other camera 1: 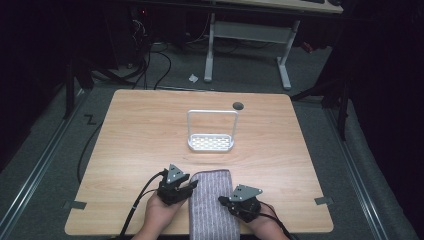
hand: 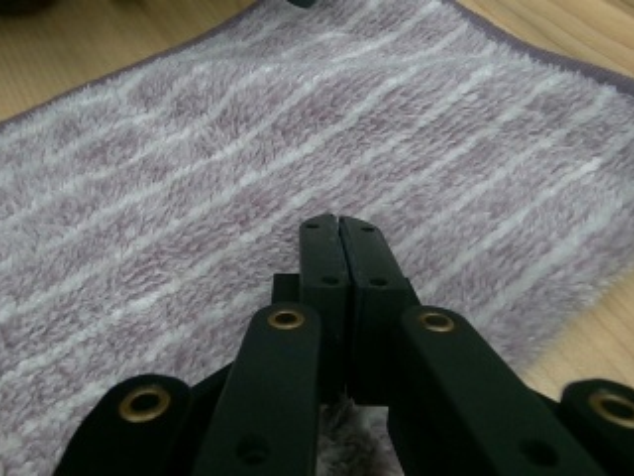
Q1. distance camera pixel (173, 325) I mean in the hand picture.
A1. 103 mm

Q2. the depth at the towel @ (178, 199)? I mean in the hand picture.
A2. 128 mm

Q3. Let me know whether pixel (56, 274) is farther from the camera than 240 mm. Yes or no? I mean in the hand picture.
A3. no

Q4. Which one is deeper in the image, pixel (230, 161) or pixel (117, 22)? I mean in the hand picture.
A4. pixel (117, 22)

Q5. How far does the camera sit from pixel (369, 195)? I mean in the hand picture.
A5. 130 mm

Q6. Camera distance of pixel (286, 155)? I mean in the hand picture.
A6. 138 mm

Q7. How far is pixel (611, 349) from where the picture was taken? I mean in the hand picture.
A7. 111 mm

